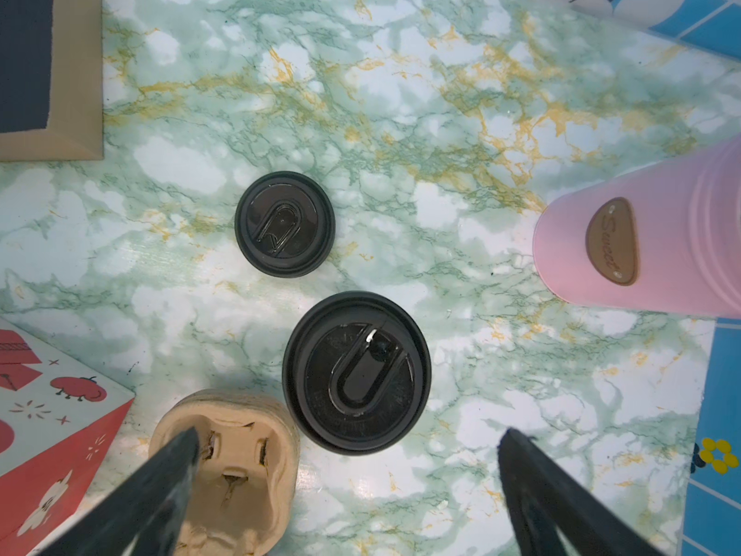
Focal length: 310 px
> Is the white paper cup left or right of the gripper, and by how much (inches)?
0.3in to the right
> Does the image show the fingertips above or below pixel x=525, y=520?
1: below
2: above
2
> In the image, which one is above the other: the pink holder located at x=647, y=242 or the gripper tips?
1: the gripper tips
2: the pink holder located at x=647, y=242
2
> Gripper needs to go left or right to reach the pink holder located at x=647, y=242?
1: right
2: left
1
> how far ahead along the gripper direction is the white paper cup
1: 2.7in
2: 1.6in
1
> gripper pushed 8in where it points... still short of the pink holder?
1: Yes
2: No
2
